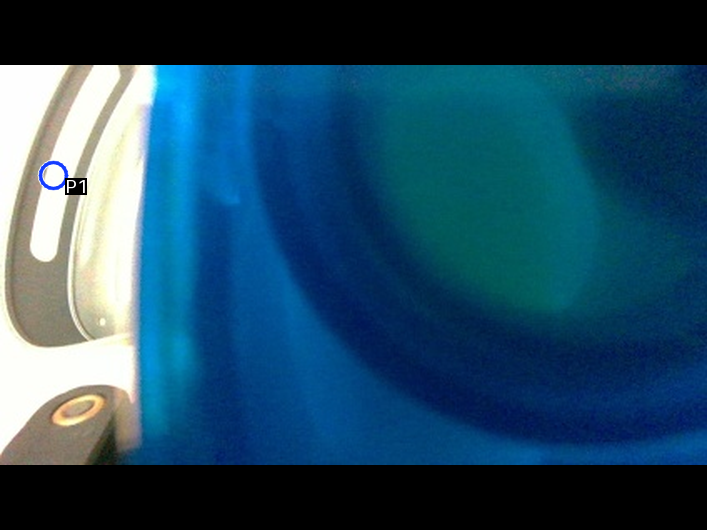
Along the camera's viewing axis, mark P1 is 0.188 m out.
